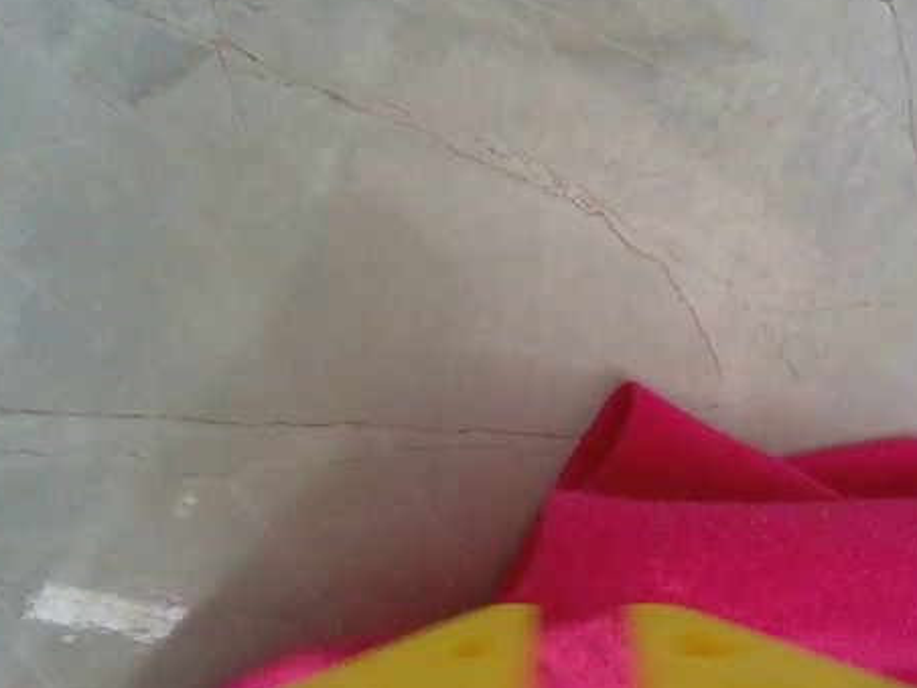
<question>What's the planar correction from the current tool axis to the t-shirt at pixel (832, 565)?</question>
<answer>To line the gripper up with the t-shirt at pixel (832, 565) in its own frame, it should move 4.4 cm right and 2.4 cm down.</answer>
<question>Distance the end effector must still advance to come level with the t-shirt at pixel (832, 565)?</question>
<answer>The t-shirt at pixel (832, 565) lies ahead of the gripper tips, along the gripper axis, by 4.1 cm.</answer>
